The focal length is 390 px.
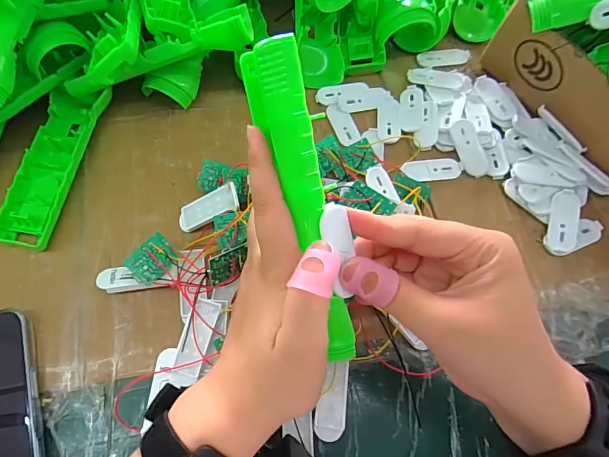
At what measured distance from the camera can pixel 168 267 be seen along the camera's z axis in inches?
10.93

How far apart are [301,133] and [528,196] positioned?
234mm

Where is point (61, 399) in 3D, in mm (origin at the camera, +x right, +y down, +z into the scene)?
(-168, 117, 250)

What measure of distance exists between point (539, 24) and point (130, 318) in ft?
1.263

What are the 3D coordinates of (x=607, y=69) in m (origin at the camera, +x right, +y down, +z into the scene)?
(0.213, -0.113, 0.310)

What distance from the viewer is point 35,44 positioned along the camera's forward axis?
0.289 metres

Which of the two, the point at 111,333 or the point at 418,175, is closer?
the point at 111,333

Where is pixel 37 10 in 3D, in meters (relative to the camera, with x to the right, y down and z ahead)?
(-0.203, -0.164, 0.283)

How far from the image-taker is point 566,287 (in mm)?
313

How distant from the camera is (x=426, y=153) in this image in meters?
0.355

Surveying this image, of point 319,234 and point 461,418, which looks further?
point 461,418

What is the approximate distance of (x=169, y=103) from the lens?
0.358 m

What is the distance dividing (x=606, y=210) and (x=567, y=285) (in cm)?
8.1

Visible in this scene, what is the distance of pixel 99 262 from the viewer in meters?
0.291

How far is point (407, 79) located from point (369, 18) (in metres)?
0.066

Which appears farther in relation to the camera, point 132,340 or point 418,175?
point 418,175

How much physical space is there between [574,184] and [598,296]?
86 millimetres

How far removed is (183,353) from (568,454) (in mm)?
216

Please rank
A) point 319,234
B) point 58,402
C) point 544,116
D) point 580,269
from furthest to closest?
1. point 544,116
2. point 580,269
3. point 58,402
4. point 319,234

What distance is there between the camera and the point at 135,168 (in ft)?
1.072

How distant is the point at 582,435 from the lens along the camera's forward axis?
0.193 metres

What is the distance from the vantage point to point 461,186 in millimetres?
347

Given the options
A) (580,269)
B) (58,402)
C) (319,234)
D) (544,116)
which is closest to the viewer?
(319,234)
